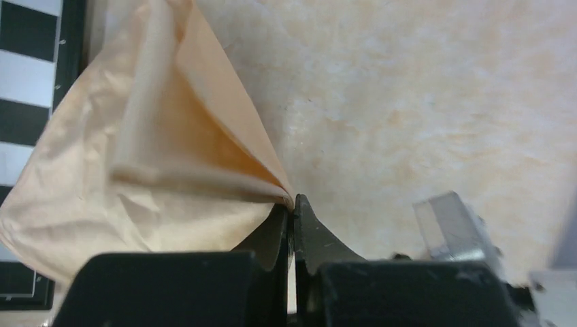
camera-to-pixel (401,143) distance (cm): 37.5
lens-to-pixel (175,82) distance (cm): 21.9
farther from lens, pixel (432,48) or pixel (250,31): pixel (432,48)
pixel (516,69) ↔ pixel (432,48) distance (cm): 14.9
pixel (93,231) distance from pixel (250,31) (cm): 22.5
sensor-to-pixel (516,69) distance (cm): 40.2
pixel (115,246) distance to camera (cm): 23.3
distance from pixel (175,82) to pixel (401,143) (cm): 27.6
